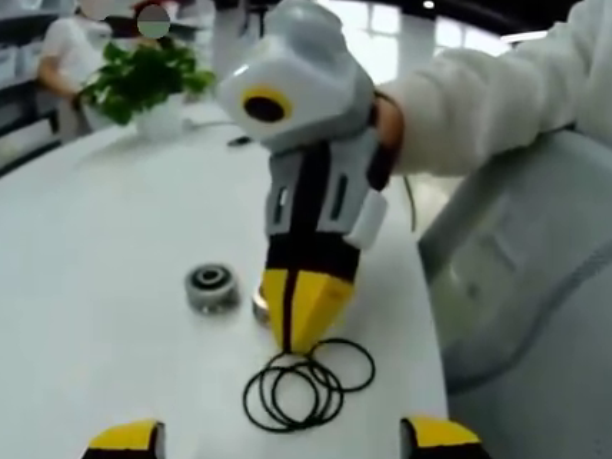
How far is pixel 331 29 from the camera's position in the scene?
0.446 ft

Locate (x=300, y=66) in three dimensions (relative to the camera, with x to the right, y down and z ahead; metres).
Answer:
(-0.001, -0.082, 0.137)

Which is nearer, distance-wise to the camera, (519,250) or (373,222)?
(373,222)

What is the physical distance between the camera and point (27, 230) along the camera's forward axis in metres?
0.31

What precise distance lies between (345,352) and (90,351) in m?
0.18

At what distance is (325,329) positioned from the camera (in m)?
0.16

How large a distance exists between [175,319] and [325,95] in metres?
0.18

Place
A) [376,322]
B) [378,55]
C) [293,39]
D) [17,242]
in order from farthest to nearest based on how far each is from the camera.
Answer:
1. [378,55]
2. [17,242]
3. [376,322]
4. [293,39]

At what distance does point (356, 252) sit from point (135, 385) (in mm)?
156

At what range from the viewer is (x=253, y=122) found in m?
0.17

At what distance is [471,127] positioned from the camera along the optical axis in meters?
0.21

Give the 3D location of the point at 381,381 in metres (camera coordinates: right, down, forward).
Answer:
(0.050, 0.093, 0.171)

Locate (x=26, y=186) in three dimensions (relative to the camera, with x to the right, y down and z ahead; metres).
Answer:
(-0.662, -0.145, 0.500)

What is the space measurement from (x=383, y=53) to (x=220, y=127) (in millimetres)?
4328

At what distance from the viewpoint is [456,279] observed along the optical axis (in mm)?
288

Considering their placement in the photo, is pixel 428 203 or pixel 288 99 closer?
pixel 288 99

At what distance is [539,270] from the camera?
0.19 meters

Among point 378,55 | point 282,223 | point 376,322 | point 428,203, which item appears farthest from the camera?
point 378,55

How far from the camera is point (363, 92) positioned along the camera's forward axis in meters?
0.16

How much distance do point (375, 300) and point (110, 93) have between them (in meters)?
0.79

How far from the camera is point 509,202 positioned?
0.797 ft

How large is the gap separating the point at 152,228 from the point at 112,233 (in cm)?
5.1

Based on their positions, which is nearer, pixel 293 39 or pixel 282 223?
pixel 293 39
